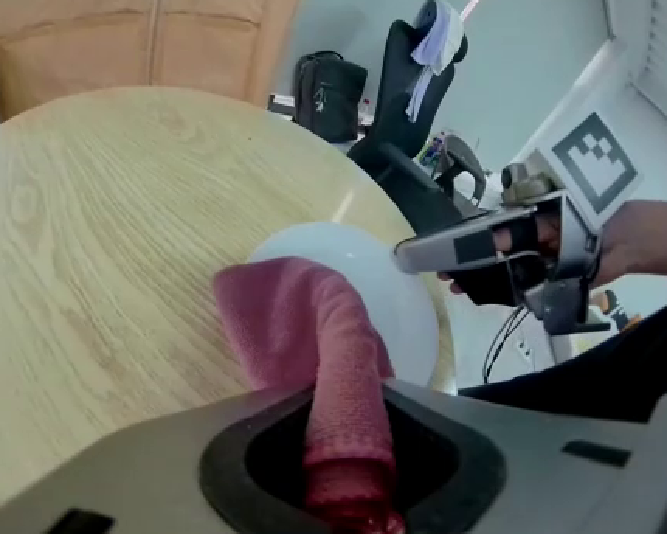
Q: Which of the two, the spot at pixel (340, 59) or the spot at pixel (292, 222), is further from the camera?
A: The spot at pixel (340, 59)
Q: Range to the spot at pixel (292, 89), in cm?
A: Approx. 94.9 cm
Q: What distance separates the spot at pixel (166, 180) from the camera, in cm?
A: Approx. 17.9 cm
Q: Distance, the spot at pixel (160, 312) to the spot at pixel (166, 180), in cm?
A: Approx. 12.7 cm
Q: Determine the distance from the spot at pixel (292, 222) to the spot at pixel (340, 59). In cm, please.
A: Approx. 111.9 cm
